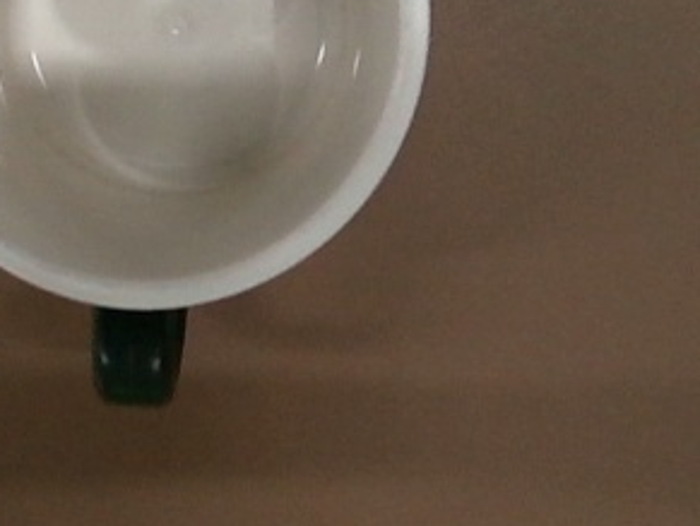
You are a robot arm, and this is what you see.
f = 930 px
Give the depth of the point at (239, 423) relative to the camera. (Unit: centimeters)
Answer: 26.2
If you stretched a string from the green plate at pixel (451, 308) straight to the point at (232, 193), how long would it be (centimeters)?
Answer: Not in frame.
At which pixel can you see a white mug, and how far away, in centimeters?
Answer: (147, 10), 23.1 centimeters
